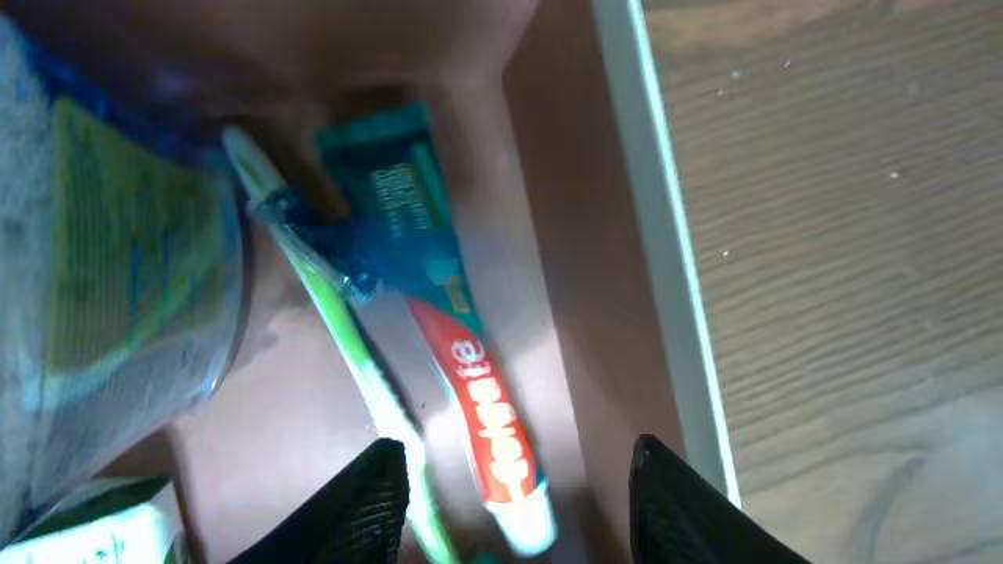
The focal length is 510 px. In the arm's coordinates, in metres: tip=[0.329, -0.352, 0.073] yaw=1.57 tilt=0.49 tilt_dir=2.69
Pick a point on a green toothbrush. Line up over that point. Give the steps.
Green toothbrush: at (262, 180)
Spot straight below the gripper: (457, 388)
Gap right in the image: about -0.058 m
Gap up in the image: about 0.062 m
Image right, in the arm's axes = (cos(yaw), sin(yaw)) = (cos(1.57), sin(1.57)) = (0.001, 1.000)
Image up, in the arm's axes = (-sin(yaw), cos(yaw)) = (-1.000, 0.001)
Move = gap right * image right + gap up * image up = -0.058 * (0.001, 1.000) + 0.062 * (-1.000, 0.001) = (-0.062, -0.058) m
Goal = tip + move = (0.329, -0.352) + (-0.062, -0.058) = (0.267, -0.410) m
Length of the move = sqrt((-0.062)^2 + (-0.058)^2) = 0.085 m
Lined up to begin with (within 0.02 m)? 0.085 >= 0.02, so no
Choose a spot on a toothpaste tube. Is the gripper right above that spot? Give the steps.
Toothpaste tube: at (378, 154)
Spot straight below the gripper: (457, 388)
Gap right in the image: about -0.024 m
Gap up in the image: about 0.070 m
Image right, in the arm's axes = (cos(yaw), sin(yaw)) = (cos(1.57), sin(1.57)) = (0.001, 1.000)
Image up, in the arm's axes = (-sin(yaw), cos(yaw)) = (-1.000, 0.001)
Move = gap right * image right + gap up * image up = -0.024 * (0.001, 1.000) + 0.070 * (-1.000, 0.001) = (-0.070, -0.024) m
Goal = tip + move = (0.329, -0.352) + (-0.070, -0.024) = (0.259, -0.376) m
Length of the move = sqrt((-0.070)^2 + (-0.024)^2) = 0.074 m
Lined up (within 0.02 m)? 0.074 >= 0.02, so no
